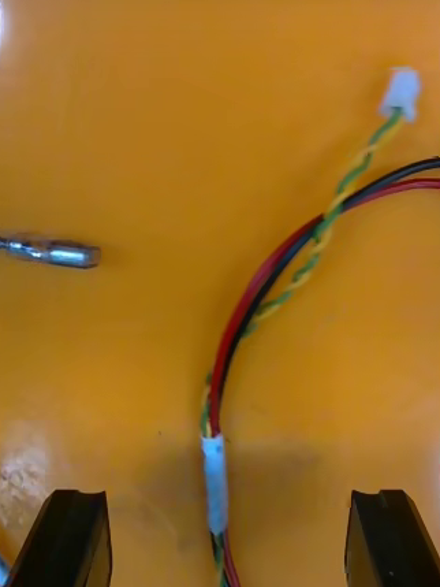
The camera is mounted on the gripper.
How far into the scene is the white sleeve near (x=216, y=478), counting from the camera?

12 centimeters

If you measured straight from the white sleeve near (x=216, y=478) to pixel (x=94, y=123) with a ruler, what would you get?

8 centimeters

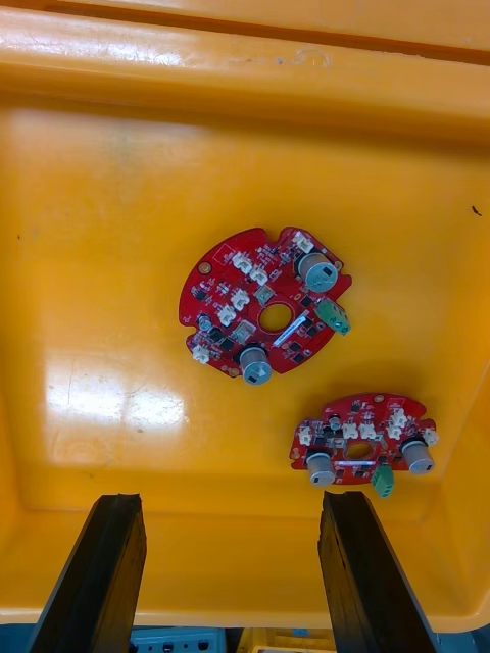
How far into the scene is the glossy bin near (x=102, y=256), counting from the camera?

21 centimeters

If you measured straight from pixel (x=158, y=188) to the glossy bin near (x=102, y=256) with a ruler, what would you get?

5 centimeters

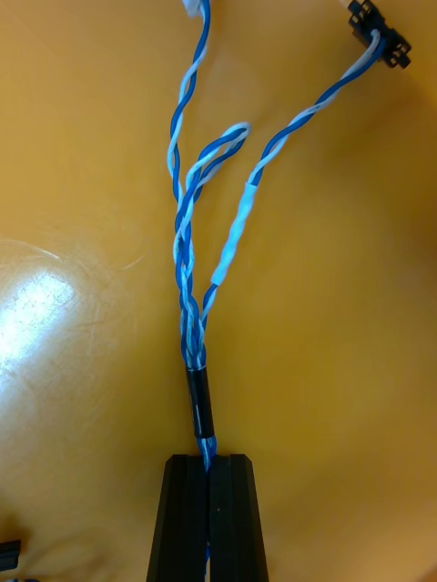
How far into the scene is pixel (x=312, y=320), counting from the camera?

9 centimeters

If you measured straight from pixel (x=165, y=115) to pixel (x=295, y=151) with a ruler, what would you get?

3 centimeters

